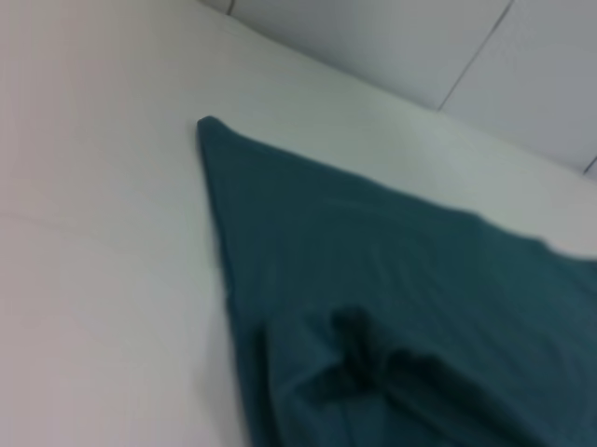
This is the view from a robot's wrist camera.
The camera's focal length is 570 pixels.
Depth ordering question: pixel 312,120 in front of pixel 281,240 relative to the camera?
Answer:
no
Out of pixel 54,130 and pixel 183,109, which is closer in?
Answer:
pixel 54,130
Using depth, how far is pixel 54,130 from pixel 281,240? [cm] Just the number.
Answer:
16.8
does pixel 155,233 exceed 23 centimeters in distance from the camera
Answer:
yes
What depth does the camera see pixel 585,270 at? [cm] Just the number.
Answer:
64.4
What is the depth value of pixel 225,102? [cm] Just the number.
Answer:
55.3
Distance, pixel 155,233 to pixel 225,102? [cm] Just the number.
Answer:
24.4
